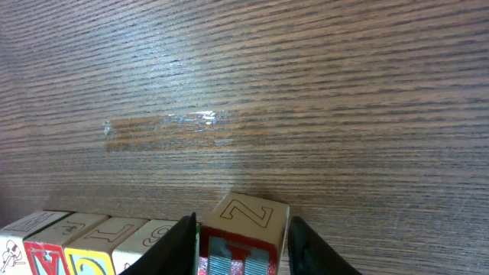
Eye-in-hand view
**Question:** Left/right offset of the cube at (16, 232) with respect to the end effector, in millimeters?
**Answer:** Best guess: 125 mm left.

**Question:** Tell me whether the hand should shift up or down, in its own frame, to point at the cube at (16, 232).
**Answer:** The gripper should go down.

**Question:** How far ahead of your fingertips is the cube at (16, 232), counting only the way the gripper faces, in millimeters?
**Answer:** I'd say 29 mm.

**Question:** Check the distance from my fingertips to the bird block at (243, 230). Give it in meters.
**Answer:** It measures 0.007 m.

